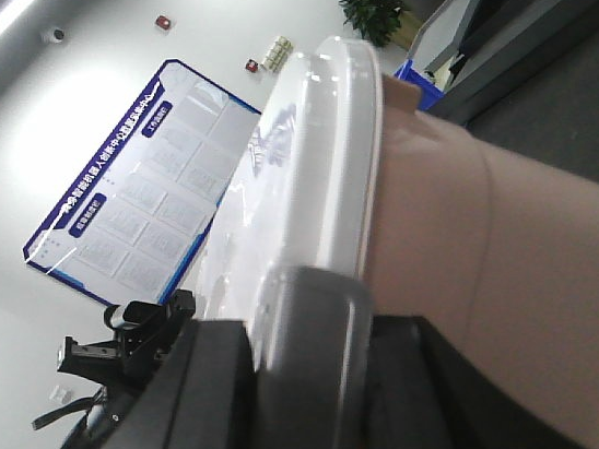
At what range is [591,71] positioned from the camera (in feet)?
2.27

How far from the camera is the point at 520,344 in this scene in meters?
0.15

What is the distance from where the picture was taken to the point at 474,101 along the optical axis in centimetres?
92.6

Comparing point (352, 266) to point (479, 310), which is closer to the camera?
point (352, 266)

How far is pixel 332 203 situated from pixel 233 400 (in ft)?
0.16

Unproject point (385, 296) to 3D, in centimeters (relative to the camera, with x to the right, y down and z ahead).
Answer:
(2.0, 1.7, 13.0)

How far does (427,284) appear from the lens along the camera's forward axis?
0.14 m

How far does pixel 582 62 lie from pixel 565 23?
6.0 cm

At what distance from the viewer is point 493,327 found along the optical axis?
146 mm

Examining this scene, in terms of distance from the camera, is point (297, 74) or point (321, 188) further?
point (297, 74)

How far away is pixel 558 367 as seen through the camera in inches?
5.86

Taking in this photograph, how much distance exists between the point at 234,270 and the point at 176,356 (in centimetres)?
6.7

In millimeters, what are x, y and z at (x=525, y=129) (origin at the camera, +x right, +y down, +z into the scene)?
(328, -139, 790)

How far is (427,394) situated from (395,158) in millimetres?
67

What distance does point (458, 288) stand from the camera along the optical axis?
0.14 metres

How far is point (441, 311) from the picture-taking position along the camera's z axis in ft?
0.46

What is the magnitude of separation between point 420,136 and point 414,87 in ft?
0.05

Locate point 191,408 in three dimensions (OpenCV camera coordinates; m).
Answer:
(-0.016, 0.028, 0.084)

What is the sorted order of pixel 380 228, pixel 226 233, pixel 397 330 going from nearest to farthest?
1. pixel 397 330
2. pixel 380 228
3. pixel 226 233

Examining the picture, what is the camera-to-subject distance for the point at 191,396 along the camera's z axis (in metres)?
0.09

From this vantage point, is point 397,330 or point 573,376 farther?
point 573,376

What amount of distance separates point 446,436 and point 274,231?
5.9 cm

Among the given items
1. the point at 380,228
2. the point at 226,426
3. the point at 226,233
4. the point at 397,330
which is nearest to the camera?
the point at 226,426
